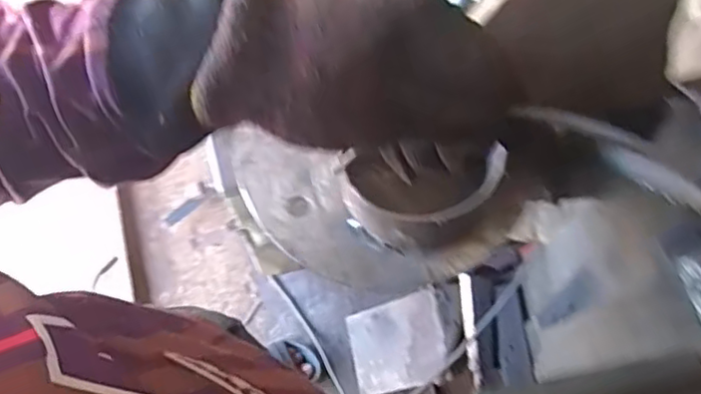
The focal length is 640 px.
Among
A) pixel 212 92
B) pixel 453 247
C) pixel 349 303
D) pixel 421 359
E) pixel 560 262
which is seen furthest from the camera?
pixel 349 303

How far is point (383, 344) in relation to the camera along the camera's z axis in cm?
114.6

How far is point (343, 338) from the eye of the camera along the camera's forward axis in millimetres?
1300

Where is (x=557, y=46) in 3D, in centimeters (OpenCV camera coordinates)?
(15.1, -11.0, 46.7)

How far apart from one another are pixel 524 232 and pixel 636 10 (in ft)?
1.64

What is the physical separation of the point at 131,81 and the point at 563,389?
29.7 cm

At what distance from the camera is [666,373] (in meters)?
0.38

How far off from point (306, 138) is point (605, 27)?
29.8 cm

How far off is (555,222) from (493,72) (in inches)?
26.27

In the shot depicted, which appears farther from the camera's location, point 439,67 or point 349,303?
point 349,303

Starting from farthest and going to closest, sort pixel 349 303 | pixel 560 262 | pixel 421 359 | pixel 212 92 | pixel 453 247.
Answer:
pixel 349 303, pixel 421 359, pixel 560 262, pixel 453 247, pixel 212 92

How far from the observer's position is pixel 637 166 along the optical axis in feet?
1.38

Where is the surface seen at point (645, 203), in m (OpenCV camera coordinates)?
(0.304, 0.007, 0.655)

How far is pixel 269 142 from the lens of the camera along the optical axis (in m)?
0.52

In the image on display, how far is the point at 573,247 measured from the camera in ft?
2.90

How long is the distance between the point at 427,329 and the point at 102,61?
88.2cm

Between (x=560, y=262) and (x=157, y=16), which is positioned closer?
(x=157, y=16)

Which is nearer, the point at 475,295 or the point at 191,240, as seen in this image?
the point at 475,295

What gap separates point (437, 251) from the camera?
0.49 m

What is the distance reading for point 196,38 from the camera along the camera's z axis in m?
0.26

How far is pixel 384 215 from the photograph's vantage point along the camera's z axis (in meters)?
0.43

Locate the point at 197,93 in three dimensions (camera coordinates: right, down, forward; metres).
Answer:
(-0.061, -0.041, 0.259)

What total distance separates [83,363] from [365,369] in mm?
997
